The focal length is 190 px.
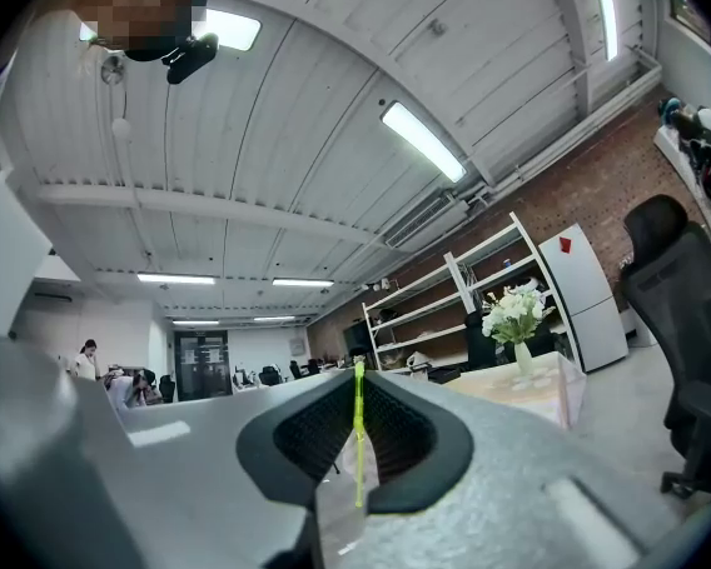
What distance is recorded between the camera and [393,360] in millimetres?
3063

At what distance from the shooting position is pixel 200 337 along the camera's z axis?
15.954 feet

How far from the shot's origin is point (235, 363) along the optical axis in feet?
15.702

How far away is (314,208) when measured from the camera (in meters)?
2.302

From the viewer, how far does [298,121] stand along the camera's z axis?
4.190ft

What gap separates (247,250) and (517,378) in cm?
330.8

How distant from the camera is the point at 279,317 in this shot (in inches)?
207.79

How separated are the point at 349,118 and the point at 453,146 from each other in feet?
4.160

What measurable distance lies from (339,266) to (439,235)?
207.9 cm

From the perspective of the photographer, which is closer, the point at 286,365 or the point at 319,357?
the point at 286,365

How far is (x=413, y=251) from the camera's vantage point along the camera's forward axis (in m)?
3.445

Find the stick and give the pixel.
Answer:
(359, 444)

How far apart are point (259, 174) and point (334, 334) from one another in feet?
15.642

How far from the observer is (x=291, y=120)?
1.251 metres

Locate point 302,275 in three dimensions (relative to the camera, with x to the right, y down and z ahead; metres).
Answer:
(-1.138, -0.184, 3.969)

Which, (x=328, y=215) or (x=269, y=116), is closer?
(x=269, y=116)

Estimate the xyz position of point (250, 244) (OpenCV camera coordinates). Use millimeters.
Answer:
(-1584, -597, 2638)

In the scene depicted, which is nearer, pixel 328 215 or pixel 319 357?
pixel 328 215
